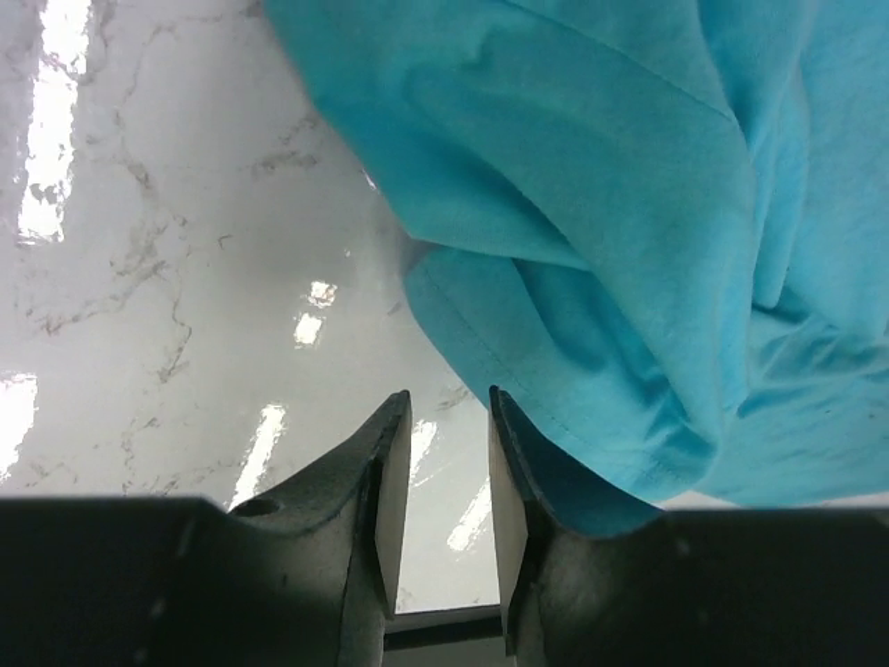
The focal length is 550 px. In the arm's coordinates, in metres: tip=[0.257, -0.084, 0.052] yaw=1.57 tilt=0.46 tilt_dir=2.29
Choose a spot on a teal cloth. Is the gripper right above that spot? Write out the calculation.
Teal cloth: pixel (649, 179)
Where the gripper would land: (402, 325)
Error right in the picture ≈ 0.050 m
Error up in the picture ≈ 0.058 m
Picture right, in the arm's axes = (cos(yaw), sin(yaw)) = (cos(1.57), sin(1.57)) = (0.001, 1.000)
Picture up, in the arm's axes = (-sin(yaw), cos(yaw)) = (-1.000, 0.001)
Move = error right × picture right + error up × picture up = 0.050 × (0.001, 1.000) + 0.058 × (-1.000, 0.001) = (-0.058, 0.050) m
Goal = tip + move = (0.257, -0.084) + (-0.058, 0.050) = (0.199, -0.034) m
Distance to move = √((-0.058)² + 0.050²) = 0.077 m
Lined up (within 0.02 m)? 0.077 ≥ 0.02, so no
